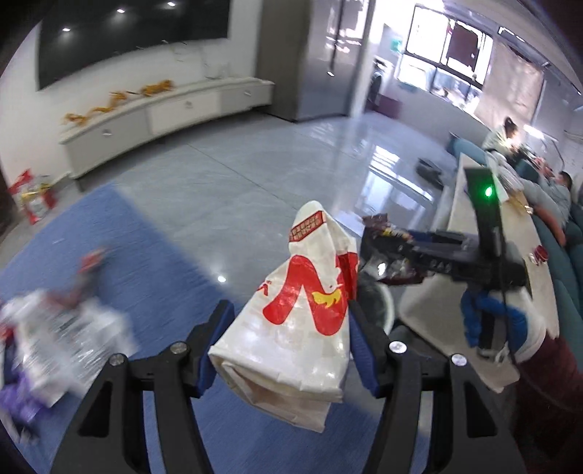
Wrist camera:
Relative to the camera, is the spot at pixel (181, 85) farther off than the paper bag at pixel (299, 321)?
Yes.
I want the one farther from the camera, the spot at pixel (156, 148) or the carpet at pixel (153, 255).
The spot at pixel (156, 148) sits farther back.
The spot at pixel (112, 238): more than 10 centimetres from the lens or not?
Yes.
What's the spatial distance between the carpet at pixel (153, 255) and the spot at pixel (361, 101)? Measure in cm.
Best guess: 300.7 centimetres.
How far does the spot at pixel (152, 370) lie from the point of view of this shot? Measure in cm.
Depth: 6.5 centimetres.
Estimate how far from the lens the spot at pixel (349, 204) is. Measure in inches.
The camera is 44.6 inches from the spot at pixel (349, 204).
